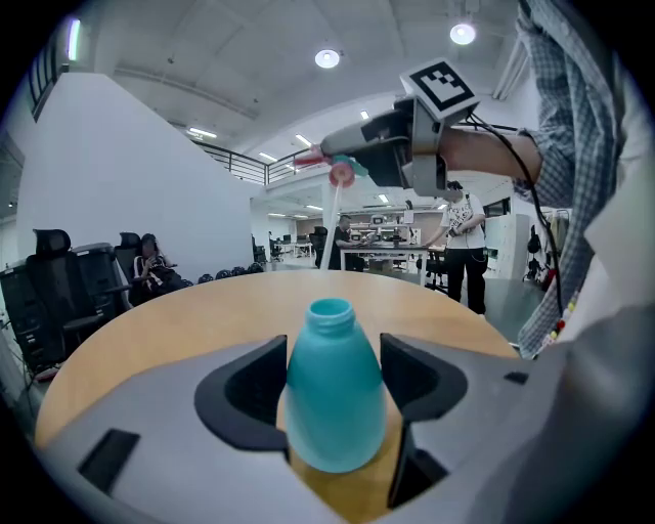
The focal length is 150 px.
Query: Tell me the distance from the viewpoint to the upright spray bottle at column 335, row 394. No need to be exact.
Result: I'd estimate 0.06 metres.
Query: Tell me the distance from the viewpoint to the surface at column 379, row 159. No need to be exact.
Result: I'd estimate 0.16 metres.
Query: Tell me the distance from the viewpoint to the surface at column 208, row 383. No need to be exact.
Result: I'd estimate 0.04 metres.
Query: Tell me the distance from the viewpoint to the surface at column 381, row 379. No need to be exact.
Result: I'd estimate 0.07 metres.
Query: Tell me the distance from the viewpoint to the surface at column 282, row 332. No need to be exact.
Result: I'd estimate 0.27 metres.
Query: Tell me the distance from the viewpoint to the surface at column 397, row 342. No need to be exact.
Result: I'd estimate 0.07 metres.
